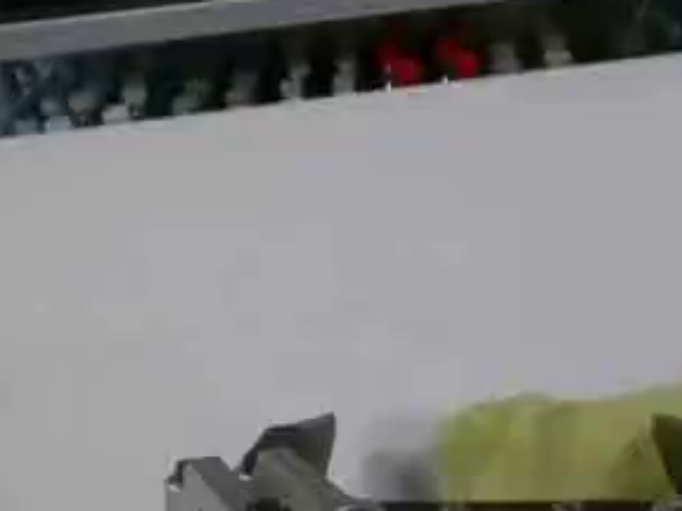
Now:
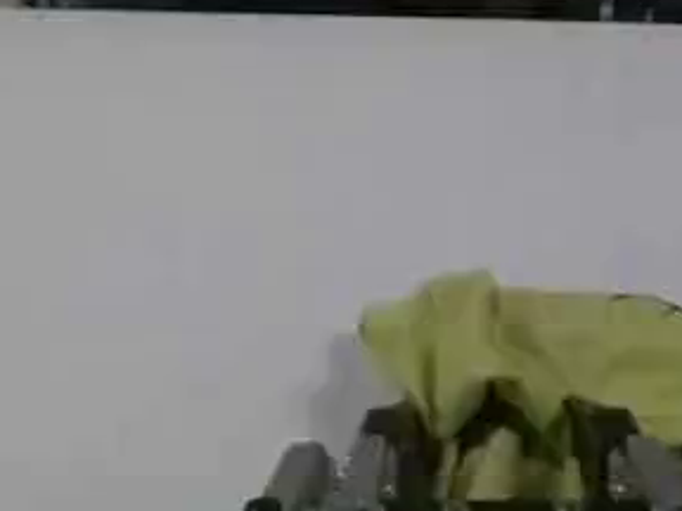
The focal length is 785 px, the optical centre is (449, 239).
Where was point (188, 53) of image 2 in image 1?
[172, 189]
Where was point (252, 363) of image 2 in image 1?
out of view
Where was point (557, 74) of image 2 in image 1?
[656, 154]
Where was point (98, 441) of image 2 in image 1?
out of view
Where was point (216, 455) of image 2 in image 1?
out of view
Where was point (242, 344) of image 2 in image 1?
out of view
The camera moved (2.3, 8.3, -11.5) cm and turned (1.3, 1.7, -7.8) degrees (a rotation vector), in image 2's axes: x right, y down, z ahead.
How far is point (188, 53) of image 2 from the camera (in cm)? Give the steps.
Match in image 1: (172, 189)
Lens distortion: small
Corrected for the turn = (172, 189) rotated by (-1.3, -1.7, 7.8) degrees = (154, 167)
Shift in y = 167 - 53 = 114 px
Pixels from centre = 167 - 239 = -72 px
Depth = (focal length × move down - pixels from centre × move ahead) / shift = (785 × 8.3 - (-72) × (-11.5)) / 114 = (6515.5 - 828) / 114 = 5687.5 / 114 = 49.9 cm
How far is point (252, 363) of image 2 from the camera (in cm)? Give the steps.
Match in image 1: out of view, so can't triangulate
Depth by eye ≈ 25.0 cm
